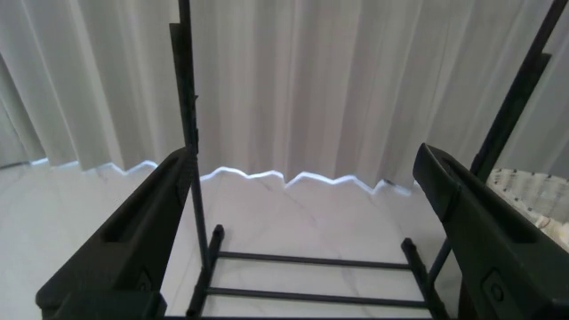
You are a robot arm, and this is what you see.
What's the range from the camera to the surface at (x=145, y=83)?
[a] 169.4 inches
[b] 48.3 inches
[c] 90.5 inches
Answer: b
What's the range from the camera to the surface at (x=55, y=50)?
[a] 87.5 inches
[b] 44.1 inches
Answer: b
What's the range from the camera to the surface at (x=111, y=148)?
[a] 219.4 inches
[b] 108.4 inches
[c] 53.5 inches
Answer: c
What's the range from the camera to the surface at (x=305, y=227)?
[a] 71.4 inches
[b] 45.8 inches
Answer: b
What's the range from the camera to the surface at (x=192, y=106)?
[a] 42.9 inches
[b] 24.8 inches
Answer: b
